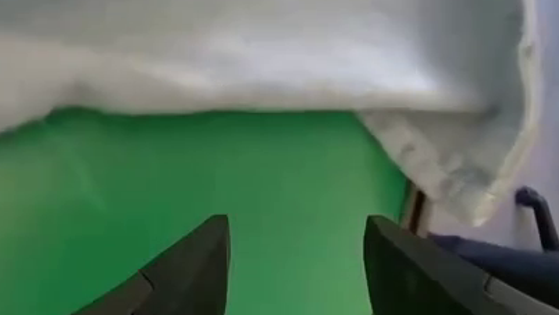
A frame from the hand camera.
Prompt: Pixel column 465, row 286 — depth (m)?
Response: 0.070 m

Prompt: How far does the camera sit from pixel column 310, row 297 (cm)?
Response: 21.3 cm

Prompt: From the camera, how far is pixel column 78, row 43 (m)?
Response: 0.173 m

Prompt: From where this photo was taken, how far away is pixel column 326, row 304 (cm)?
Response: 21.6 cm

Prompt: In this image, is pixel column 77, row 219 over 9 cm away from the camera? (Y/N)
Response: Y

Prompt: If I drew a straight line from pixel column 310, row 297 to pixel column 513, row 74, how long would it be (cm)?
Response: 14.5 cm

